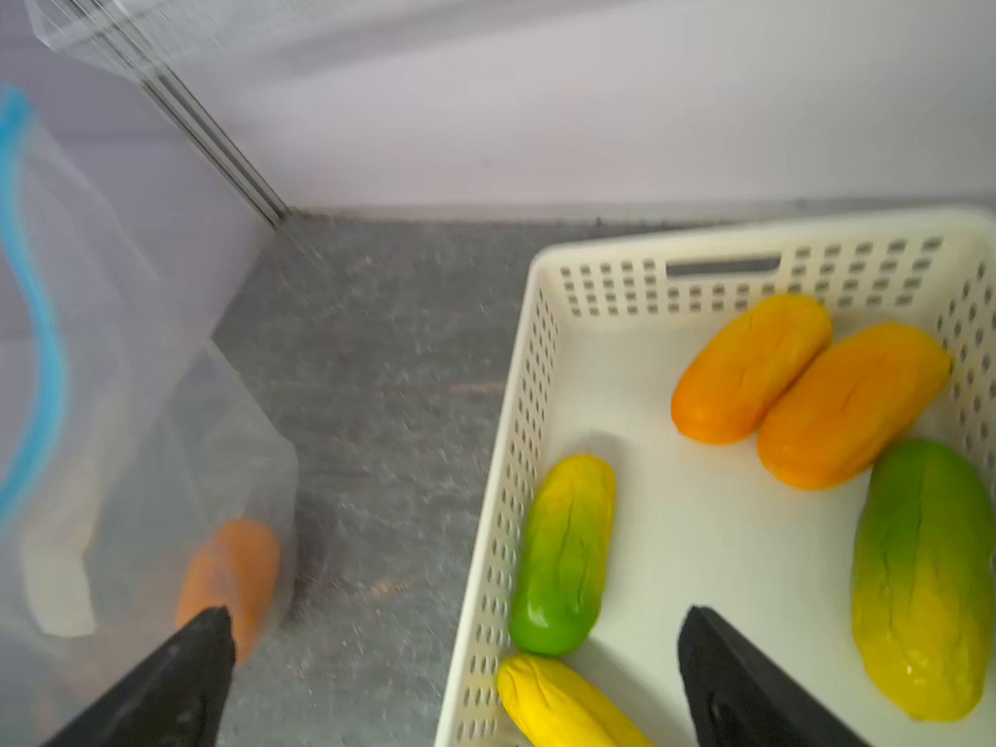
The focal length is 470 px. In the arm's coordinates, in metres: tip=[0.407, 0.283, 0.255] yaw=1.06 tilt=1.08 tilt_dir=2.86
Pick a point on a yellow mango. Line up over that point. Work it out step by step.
Yellow mango: pixel (589, 741)
Where the gripper would land: (611, 678)
Gap right in the picture ≈ -0.011 m
Gap up in the picture ≈ -0.027 m
Picture right, in the arm's axes = (cos(yaw), sin(yaw)) = (cos(1.06), sin(1.06)) = (0.489, 0.872)
Picture up, in the arm's axes = (-sin(yaw), cos(yaw)) = (-0.872, 0.489)
Move = gap right × picture right + gap up × picture up = -0.011 × (0.489, 0.872) + (-0.027) × (-0.872, 0.489) = (0.018, -0.023) m
Target = tip + move = (0.407, 0.283) + (0.018, -0.023) = (0.425, 0.260) m
Length of the move = √(0.018² + (-0.023)²) = 0.029 m
Lined up already (within 0.02 m)? 0.029 ≥ 0.02, so no
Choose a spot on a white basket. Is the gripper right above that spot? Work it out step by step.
White basket: pixel (732, 542)
Where the gripper would land: (611, 678)
Gap right in the picture ≈ 0.082 m
Gap up in the picture ≈ 0.066 m
Picture right, in the arm's axes = (cos(yaw), sin(yaw)) = (cos(1.06), sin(1.06)) = (0.489, 0.872)
Picture up, in the arm's axes = (-sin(yaw), cos(yaw)) = (-0.872, 0.489)
Move = gap right × picture right + gap up × picture up = 0.082 × (0.489, 0.872) + 0.066 × (-0.872, 0.489) = (-0.017, 0.104) m
Target = tip + move = (0.407, 0.283) + (-0.017, 0.104) = (0.390, 0.387) m
Length of the move = √((-0.017)² + 0.104²) = 0.105 m
Lined up (within 0.02 m)? 0.105 ≥ 0.02, so no
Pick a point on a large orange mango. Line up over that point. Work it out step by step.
Large orange mango: pixel (755, 357)
Where the gripper would land: (611, 678)
Gap right in the picture ≈ 0.118 m
Gap up in the picture ≈ 0.156 m
Picture right, in the arm's axes = (cos(yaw), sin(yaw)) = (cos(1.06), sin(1.06)) = (0.489, 0.872)
Picture up, in the arm's axes = (-sin(yaw), cos(yaw)) = (-0.872, 0.489)
Move = gap right × picture right + gap up × picture up = 0.118 × (0.489, 0.872) + 0.156 × (-0.872, 0.489) = (-0.078, 0.179) m
Target = tip + move = (0.407, 0.283) + (-0.078, 0.179) = (0.329, 0.462) m
Length of the move = √((-0.078)² + 0.179²) = 0.195 m
Lined up already (within 0.02 m)? 0.195 ≥ 0.02, so no
